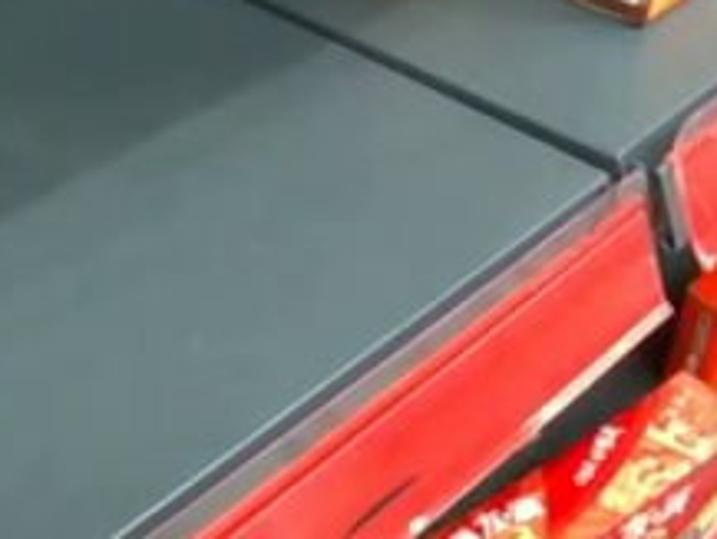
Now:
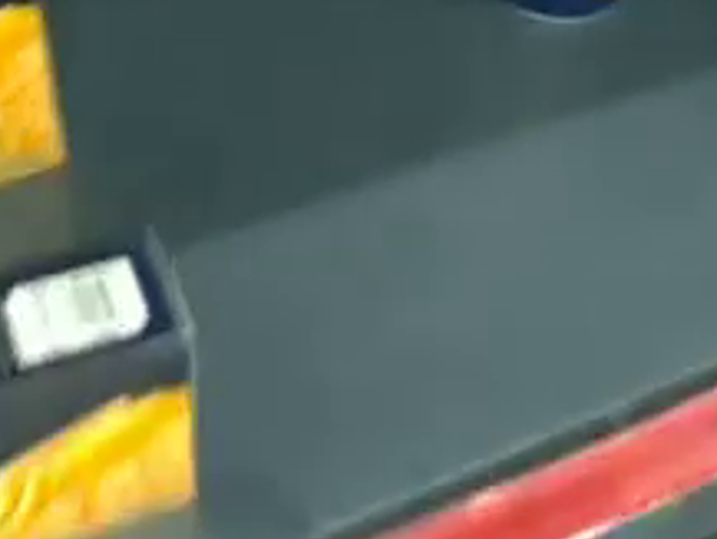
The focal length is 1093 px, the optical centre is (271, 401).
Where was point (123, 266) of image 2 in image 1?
out of view
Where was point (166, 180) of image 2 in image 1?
out of view
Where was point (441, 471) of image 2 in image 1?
out of view
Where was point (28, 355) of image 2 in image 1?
out of view
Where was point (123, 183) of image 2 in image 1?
out of view
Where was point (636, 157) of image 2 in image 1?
out of view
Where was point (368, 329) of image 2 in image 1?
out of view
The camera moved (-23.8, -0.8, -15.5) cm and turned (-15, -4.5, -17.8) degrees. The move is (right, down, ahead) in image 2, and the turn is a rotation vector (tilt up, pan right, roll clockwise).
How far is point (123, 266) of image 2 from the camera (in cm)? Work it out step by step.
In image 1: out of view, so can't triangulate
Estimated depth ≈ 24.9 cm
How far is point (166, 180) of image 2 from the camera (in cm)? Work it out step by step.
In image 1: out of view, so can't triangulate
Estimated depth ≈ 39.9 cm
